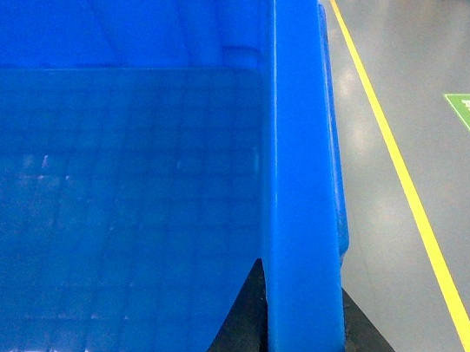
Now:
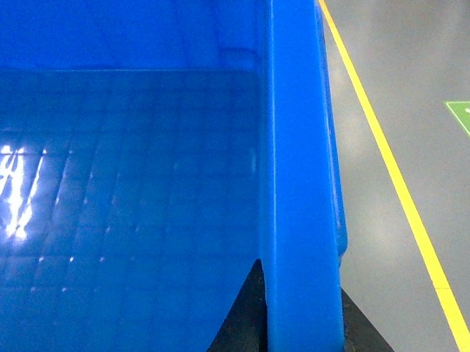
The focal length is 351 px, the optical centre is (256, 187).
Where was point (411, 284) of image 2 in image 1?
[405, 240]
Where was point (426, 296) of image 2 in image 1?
[418, 249]
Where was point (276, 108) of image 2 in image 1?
moved
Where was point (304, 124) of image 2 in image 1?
moved
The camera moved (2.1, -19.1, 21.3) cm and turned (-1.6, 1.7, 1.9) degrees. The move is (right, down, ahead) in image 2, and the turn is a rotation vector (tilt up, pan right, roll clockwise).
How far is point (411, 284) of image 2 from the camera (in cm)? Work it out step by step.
Match in image 1: (405, 240)
Lens distortion: small
With the camera's turn undone = (405, 240) rotated by (1.6, -1.7, -1.9) degrees = (394, 225)
Parallax in y = 225 - 284 = -59 px
Pixels from centre = 225 - 187 = 38 px
Depth = (focal length · move down - pixels from centre · move ahead) / parallax = (351 · (-19.1) - 38 · 21.3) / (-59) = (-6704.1 - 809.4) / (-59) = -7513.5 / (-59) = 127.3 cm
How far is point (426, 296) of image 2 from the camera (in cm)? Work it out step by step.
Match in image 1: (418, 249)
Lens distortion: small
With the camera's turn undone = (418, 249) rotated by (1.6, -1.7, -1.9) degrees = (407, 233)
Parallax in y = 233 - 296 = -63 px
Pixels from centre = 233 - 187 = 46 px
Depth = (focal length · move down - pixels from centre · move ahead) / parallax = (351 · (-19.1) - 46 · 21.3) / (-63) = (-6704.1 - 979.8) / (-63) = -7683.9 / (-63) = 122.0 cm
